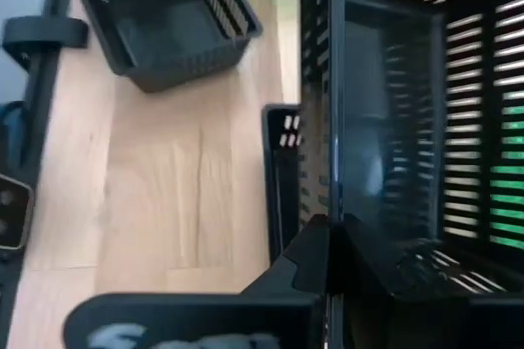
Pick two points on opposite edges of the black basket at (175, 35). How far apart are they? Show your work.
Physical span ≈ 10.1 cm
Opposite edges: (99, 40), (248, 40)
Span in the image = 248 - 99 = 149 px
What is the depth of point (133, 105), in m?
0.261
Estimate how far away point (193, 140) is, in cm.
26.3
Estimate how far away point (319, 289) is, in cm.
6.0
